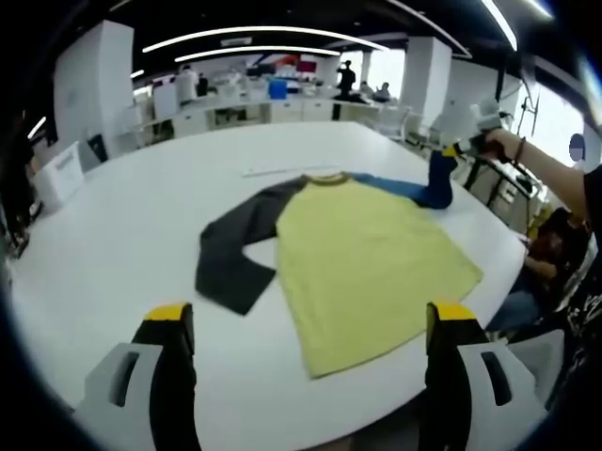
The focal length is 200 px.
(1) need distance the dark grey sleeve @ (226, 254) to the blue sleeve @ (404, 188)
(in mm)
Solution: approximately 473 millimetres
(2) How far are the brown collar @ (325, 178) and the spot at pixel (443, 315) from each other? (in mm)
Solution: approximately 452 millimetres
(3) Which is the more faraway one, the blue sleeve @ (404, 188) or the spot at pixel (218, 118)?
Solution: the spot at pixel (218, 118)
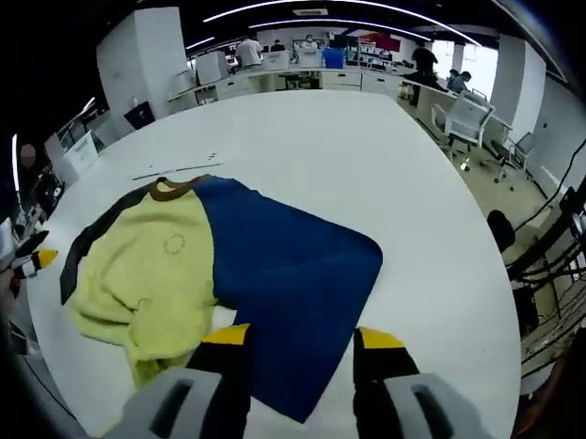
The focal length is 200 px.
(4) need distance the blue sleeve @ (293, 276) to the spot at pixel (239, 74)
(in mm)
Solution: approximately 2377 millimetres
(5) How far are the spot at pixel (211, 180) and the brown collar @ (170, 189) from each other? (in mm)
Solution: approximately 84 millimetres
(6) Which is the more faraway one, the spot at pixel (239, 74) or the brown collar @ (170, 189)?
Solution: the spot at pixel (239, 74)
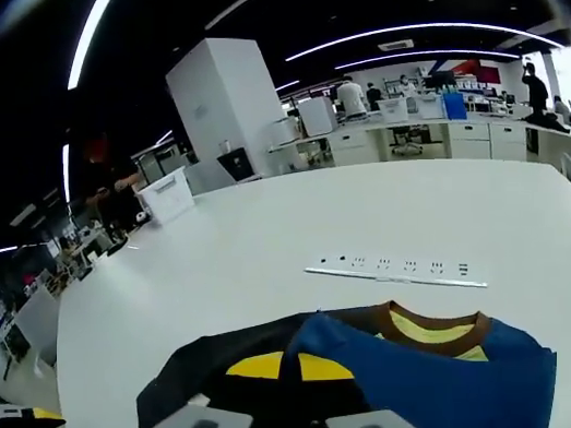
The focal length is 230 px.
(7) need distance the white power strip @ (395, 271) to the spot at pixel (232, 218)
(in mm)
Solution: approximately 577 millimetres
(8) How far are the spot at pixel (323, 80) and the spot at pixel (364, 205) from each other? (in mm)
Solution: approximately 6260 millimetres
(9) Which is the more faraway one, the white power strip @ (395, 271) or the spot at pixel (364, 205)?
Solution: the spot at pixel (364, 205)
